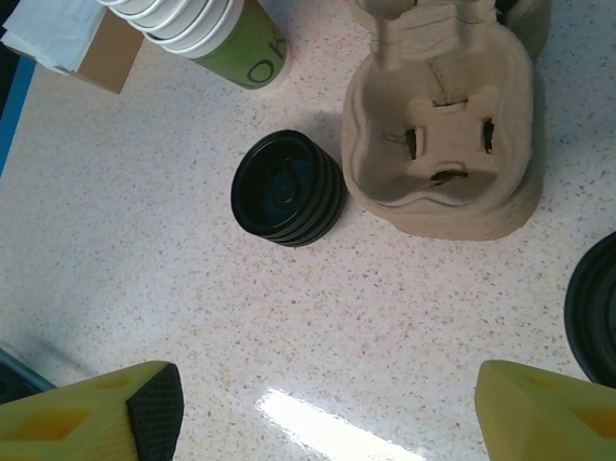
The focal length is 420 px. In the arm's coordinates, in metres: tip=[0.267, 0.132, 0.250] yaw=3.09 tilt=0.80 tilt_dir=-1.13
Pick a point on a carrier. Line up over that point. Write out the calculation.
Carrier: pixel (446, 102)
Spot straight below the gripper: (472, 339)
Gap right in the picture ≈ 0.007 m (as if seen from straight overhead; perspective puts the point's pixel left of the landing spot)
Gap up in the picture ≈ 0.148 m
Picture right, in the arm's axes = (cos(yaw), sin(yaw)) = (cos(3.09), sin(3.09)) = (-0.999, 0.052)
Picture up, in the arm's axes = (-sin(yaw), cos(yaw)) = (-0.052, -0.999)
Move = gap right * picture right + gap up * picture up = 0.007 * (-0.999, 0.052) + 0.148 * (-0.052, -0.999) = (-0.015, -0.147) m
Target = tip + move = (0.267, 0.132) + (-0.015, -0.147) = (0.252, -0.015) m
Distance to move = sqrt((-0.015)^2 + (-0.147)^2) = 0.148 m
Lined up before the move (within 0.02 m)? 0.148 >= 0.02, so no
